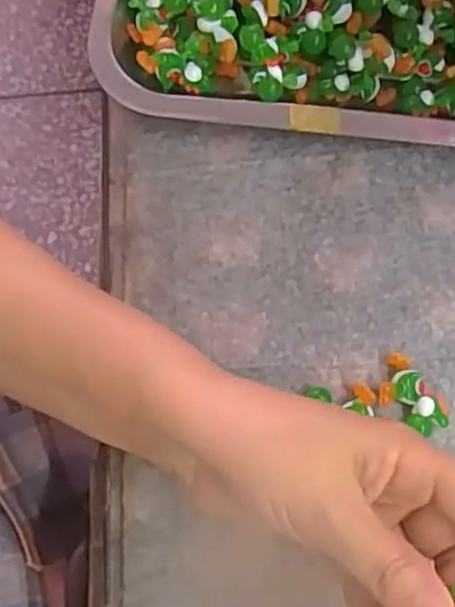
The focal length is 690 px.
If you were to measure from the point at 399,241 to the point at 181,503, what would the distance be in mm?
160

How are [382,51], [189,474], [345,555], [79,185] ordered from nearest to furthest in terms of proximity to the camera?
[345,555] < [189,474] < [382,51] < [79,185]

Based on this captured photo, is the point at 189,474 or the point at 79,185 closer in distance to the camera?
the point at 189,474

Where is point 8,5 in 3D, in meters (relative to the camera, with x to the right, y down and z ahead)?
(-0.402, -0.556, 1.314)

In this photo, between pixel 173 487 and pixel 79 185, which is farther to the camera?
pixel 79 185

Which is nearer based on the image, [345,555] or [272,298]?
[345,555]

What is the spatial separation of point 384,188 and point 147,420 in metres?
0.17

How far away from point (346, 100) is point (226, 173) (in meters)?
0.07

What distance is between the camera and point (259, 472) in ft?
0.81

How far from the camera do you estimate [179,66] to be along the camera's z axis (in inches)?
13.70

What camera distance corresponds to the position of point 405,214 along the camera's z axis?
0.34 metres

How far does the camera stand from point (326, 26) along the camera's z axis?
1.099ft

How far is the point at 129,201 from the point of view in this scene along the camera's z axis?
36.1cm

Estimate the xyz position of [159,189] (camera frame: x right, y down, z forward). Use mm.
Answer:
(-34, -59, 359)

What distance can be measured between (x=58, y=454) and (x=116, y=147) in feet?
0.60

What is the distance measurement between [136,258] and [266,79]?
0.361 feet

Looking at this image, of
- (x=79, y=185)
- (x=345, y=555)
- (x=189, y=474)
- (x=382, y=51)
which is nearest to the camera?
(x=345, y=555)

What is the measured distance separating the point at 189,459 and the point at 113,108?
7.75 inches

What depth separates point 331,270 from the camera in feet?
1.10

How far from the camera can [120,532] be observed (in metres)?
0.33

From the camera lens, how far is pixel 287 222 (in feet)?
1.13

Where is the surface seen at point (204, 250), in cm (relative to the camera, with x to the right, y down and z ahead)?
(-1.0, -2.7, 34.8)

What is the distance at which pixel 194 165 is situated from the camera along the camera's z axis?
0.36 metres
